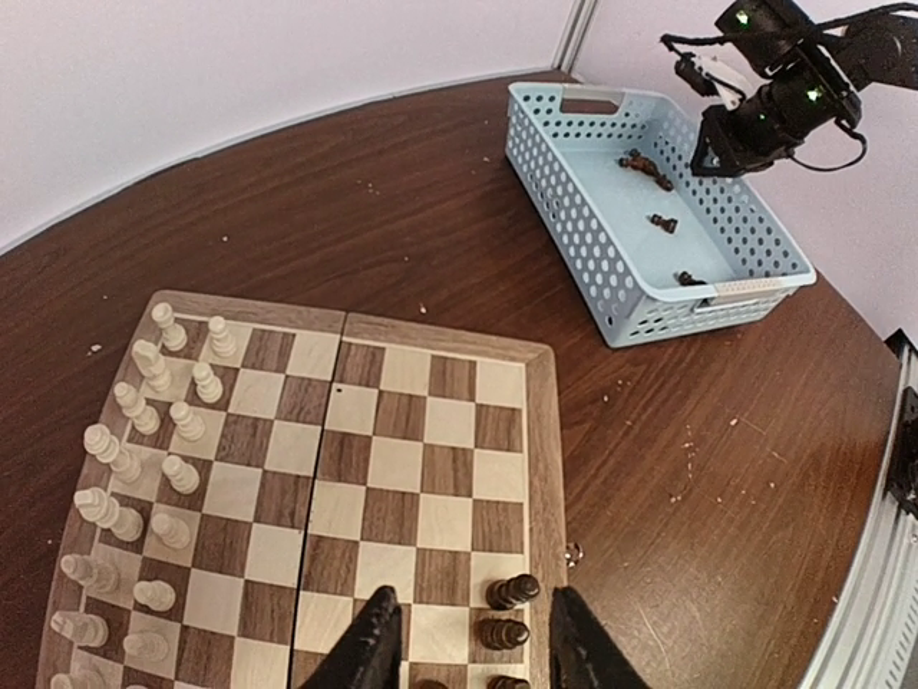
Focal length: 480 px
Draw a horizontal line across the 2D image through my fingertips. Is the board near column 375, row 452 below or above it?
above
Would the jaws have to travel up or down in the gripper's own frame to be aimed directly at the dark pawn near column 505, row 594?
down
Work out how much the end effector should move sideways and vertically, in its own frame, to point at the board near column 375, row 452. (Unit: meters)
left by 0.057m; down by 0.070m
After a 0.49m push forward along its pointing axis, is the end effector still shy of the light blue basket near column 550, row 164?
no
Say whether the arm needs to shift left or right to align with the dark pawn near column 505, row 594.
right
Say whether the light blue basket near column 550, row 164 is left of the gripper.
no
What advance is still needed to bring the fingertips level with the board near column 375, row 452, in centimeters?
about 15.6cm
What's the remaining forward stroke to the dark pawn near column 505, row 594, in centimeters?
about 8.4cm
